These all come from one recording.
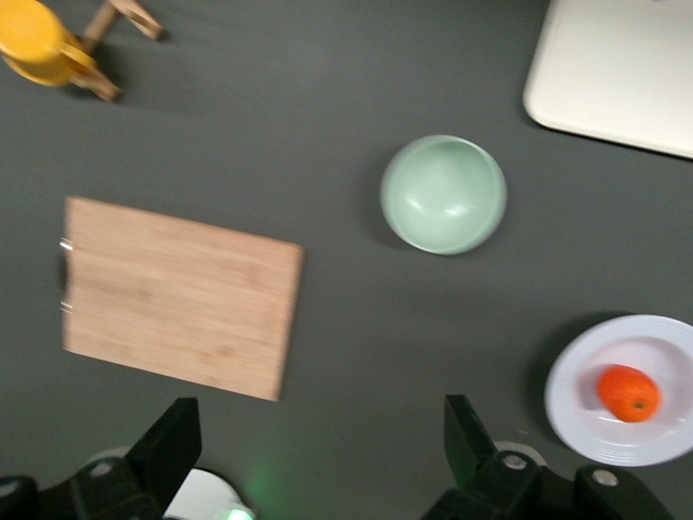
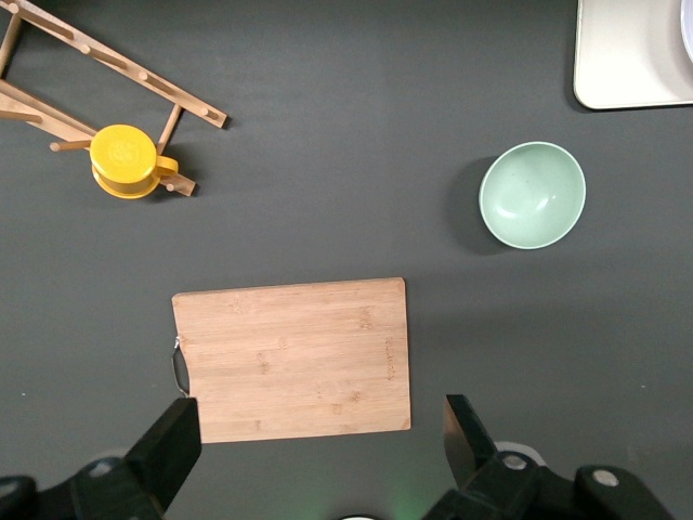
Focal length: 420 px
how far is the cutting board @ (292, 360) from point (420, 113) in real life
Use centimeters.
around 38.8 centimeters
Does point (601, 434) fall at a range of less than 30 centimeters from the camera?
no
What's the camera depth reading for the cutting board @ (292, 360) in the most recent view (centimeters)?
around 61.4 centimeters
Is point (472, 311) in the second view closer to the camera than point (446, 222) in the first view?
no
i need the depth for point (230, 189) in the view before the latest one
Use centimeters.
around 56.5 centimeters
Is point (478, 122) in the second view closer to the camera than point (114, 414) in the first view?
yes
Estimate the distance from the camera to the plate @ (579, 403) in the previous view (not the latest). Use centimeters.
around 56.7 centimeters
